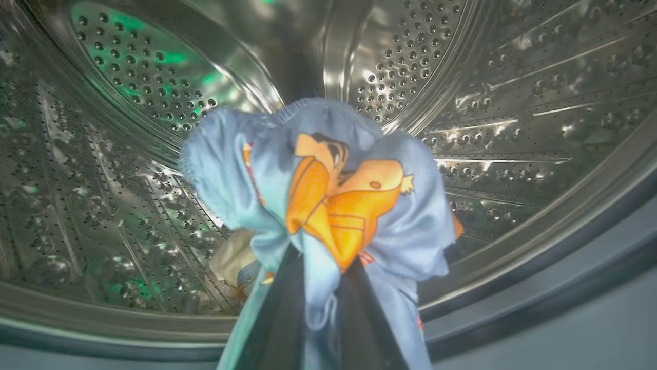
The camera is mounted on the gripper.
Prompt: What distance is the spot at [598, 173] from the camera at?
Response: Roughly 123 mm.

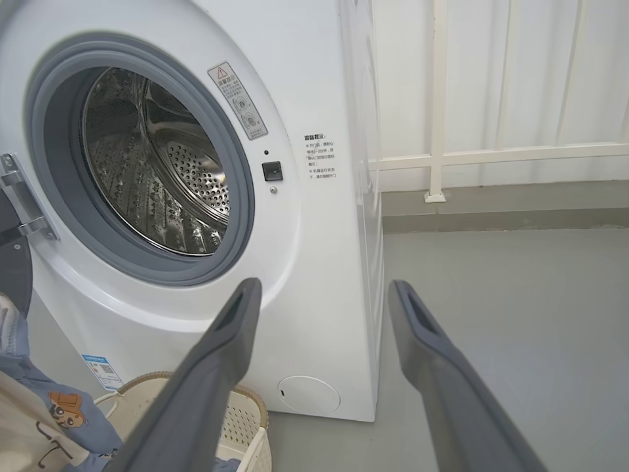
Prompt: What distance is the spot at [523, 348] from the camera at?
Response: Roughly 625 mm.

